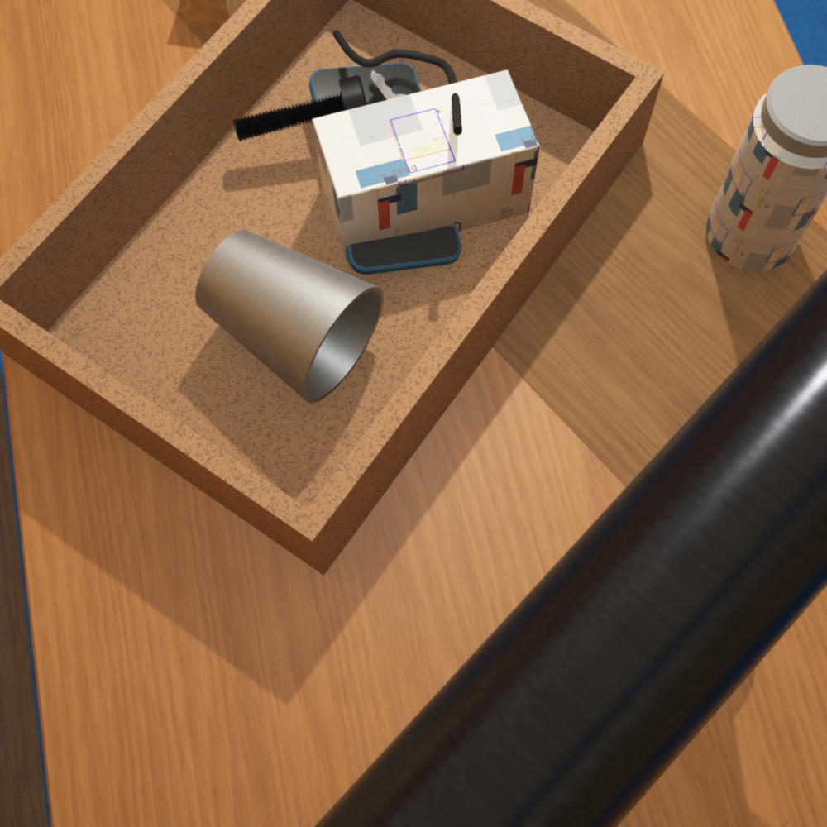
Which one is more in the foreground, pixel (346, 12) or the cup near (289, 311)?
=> The cup near (289, 311) sits closer.
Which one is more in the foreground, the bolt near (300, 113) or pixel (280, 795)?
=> Pixel (280, 795) sits closer.
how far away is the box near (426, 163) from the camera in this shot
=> It's roughly 27.0 in from the lens.
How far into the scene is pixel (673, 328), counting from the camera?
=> I'd estimate 28.7 in.
